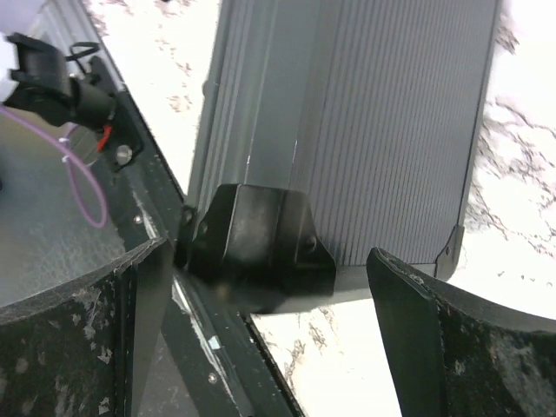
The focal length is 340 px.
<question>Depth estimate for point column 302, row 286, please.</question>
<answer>14.3 cm</answer>
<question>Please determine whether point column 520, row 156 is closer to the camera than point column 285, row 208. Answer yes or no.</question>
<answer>No</answer>
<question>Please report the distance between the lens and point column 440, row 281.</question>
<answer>9.9 cm</answer>
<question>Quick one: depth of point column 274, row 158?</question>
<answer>13.6 cm</answer>
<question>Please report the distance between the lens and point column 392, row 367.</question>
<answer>11.6 cm</answer>
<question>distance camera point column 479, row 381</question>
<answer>6.4 cm</answer>
